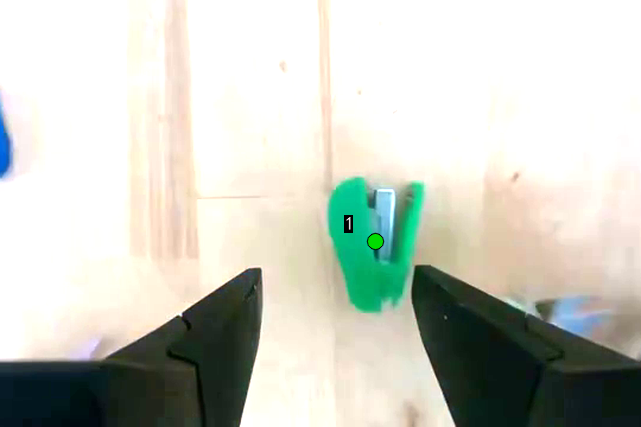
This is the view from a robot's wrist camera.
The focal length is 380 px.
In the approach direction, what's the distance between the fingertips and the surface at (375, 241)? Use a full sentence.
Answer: The along-axis distance from the fingertips to the surface at (375, 241) works out to 11 mm.
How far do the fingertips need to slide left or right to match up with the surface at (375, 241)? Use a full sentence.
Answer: For the fingers to line up with the surface at (375, 241), the hand should shift 13 mm right.
